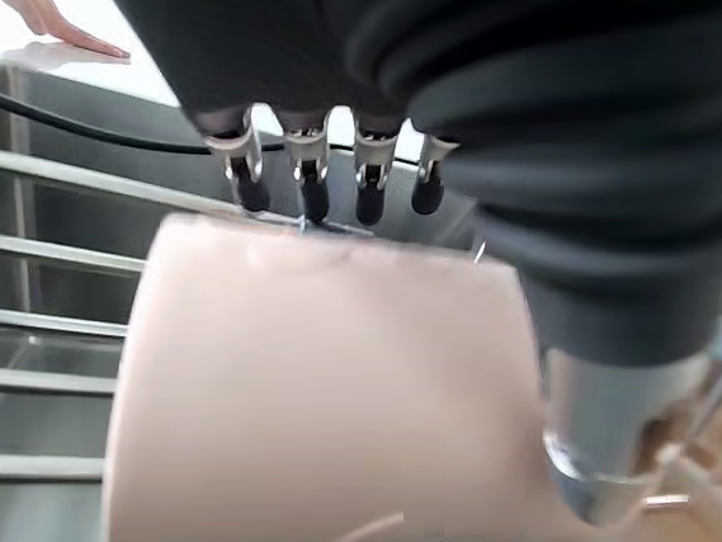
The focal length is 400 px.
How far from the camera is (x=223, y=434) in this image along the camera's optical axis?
0.079 meters

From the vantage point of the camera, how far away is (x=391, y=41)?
0.062 m

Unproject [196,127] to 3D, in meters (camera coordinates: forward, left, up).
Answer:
(0.131, 0.053, 0.046)

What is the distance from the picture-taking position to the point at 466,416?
0.084 metres

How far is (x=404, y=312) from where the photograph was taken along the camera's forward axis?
9.2 cm

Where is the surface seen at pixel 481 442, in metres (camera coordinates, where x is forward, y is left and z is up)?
(0.084, -0.026, -0.037)

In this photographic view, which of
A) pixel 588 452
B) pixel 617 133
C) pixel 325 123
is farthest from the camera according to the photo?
pixel 325 123

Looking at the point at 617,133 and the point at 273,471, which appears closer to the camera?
the point at 617,133

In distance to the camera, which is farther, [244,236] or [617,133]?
[244,236]

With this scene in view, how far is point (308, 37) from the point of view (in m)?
0.070

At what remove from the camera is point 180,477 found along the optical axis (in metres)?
0.080

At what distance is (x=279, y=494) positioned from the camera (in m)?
0.089

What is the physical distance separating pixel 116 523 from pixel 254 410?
33mm

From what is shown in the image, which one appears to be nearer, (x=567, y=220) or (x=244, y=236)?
(x=567, y=220)

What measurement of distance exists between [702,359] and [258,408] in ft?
0.260

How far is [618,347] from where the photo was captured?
0.064 m

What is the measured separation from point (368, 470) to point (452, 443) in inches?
0.72

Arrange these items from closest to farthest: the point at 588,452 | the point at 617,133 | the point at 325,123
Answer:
1. the point at 617,133
2. the point at 588,452
3. the point at 325,123

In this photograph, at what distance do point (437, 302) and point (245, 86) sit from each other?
6.4 centimetres

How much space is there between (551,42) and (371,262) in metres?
0.058

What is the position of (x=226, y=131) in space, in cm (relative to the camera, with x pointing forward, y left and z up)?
(14.2, 4.7, 4.9)

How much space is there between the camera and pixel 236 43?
7.5 cm

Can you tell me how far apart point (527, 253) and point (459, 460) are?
4.7cm
